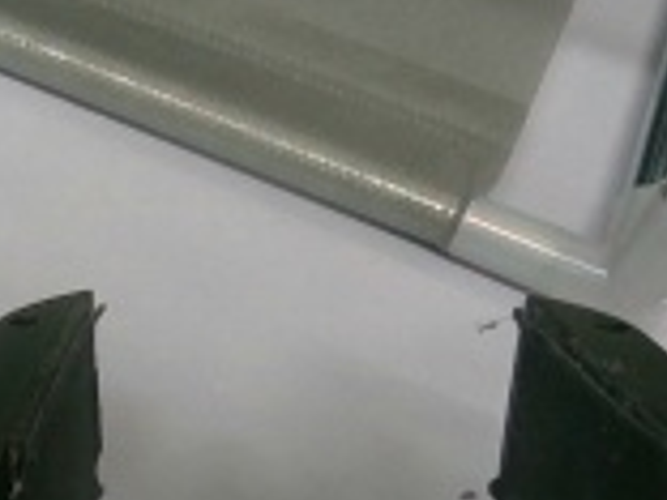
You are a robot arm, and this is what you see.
(1) Report the depth value at the point at (164, 10). Report lengths in millimetres.
Solution: 193 millimeters
(2) i need the depth for the point at (143, 91)
Report lengths in millimetres.
Solution: 171 millimeters
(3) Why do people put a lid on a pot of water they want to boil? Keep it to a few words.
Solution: To keep the heat in
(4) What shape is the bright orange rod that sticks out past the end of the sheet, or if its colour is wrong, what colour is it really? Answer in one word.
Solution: White
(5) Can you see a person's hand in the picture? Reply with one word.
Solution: No
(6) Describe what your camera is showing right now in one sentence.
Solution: Two dark gripper fingers are over a plain white surface, with a grey-green sheet wrapped around a pale rod at the top and part of a frame at the right.
